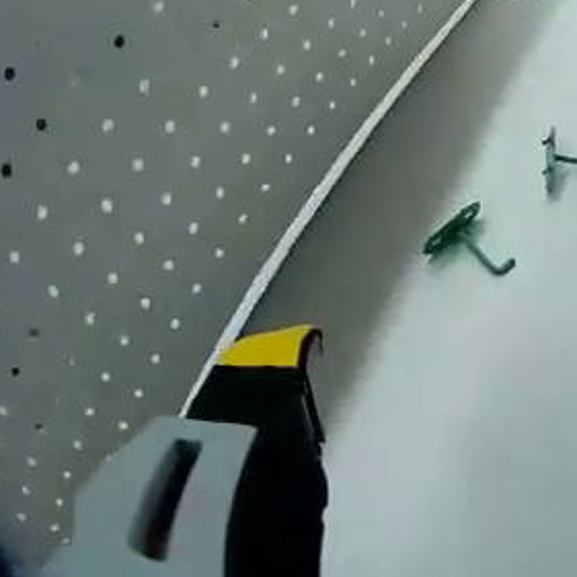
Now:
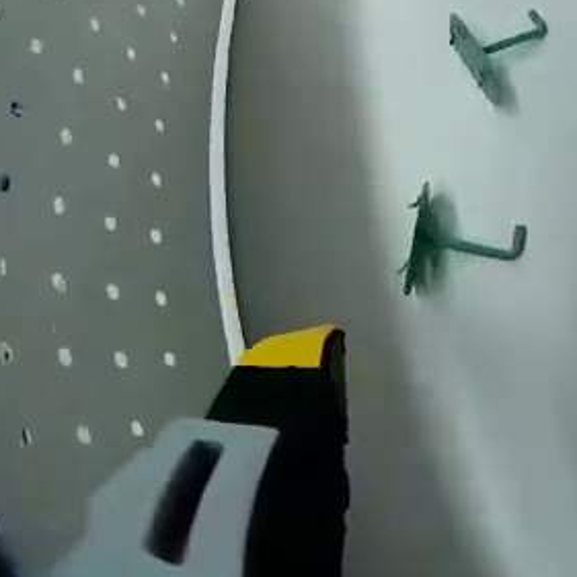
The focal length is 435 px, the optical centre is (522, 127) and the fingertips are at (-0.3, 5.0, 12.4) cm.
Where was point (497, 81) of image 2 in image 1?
[555, 179]
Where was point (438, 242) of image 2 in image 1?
[462, 237]
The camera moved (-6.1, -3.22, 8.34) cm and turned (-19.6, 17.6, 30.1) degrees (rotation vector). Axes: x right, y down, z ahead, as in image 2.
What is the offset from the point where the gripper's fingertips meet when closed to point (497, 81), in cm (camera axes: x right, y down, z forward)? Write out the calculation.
Match in image 1: (555, 179)
Lens distortion: small
Corrected for the turn = (555, 179) rotated by (19.6, -17.6, -30.1) degrees = (407, 45)
Parallax in x = 407 - 497 = -90 px
Pixels from centre = 407 - 522 = -115 px
Depth = (focal length * move right - pixels from centre * move ahead) / parallax = (435 * (-6.1) - (-115) * 8.34) / (-90) = (-2653.5 - (-959.1)) / (-90) = -1694.4 / (-90) = 18.8 cm
Right of the camera = (x - centre x) * depth / focal length = (497 - 522) * 18.8 / 435 = -1.1 cm
Down from the camera = (y - centre y) * depth / focal length = (81 - 127) * 18.8 / 435 = -2.0 cm
Offset = (right, down, depth) - fingertips = (-1.1, -2.0, 18.8) - (-0.3, 5.0, 12.4) = (-0.8, -7.0, 6.4) cm
Is that point where the fingertips would close? no
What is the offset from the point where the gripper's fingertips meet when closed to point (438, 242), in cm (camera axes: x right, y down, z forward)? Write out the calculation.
Match in image 1: (462, 237)
Lens distortion: small
Corrected for the turn = (462, 237) rotated by (19.6, -17.6, -30.1) degrees = (355, 146)
Parallax in y = 146 - 242 = -96 px
Pixels from centre = 146 - 127 = 19 px
Depth = (focal length * move down - pixels from centre * move ahead) / parallax = (435 * (-3.22) - 19 * 8.34) / (-96) = (-1400.7 - 158.46) / (-96) = -1559.16 / (-96) = 16.2 cm
Right of the camera: about -3.2 cm
Down from the camera: about 4.5 cm
Offset = (right, down, depth) - fingertips = (-3.2, 4.5, 16.2) - (-0.3, 5.0, 12.4) = (-2.9, -0.5, 3.8) cm
Is that point where the fingertips would close? no
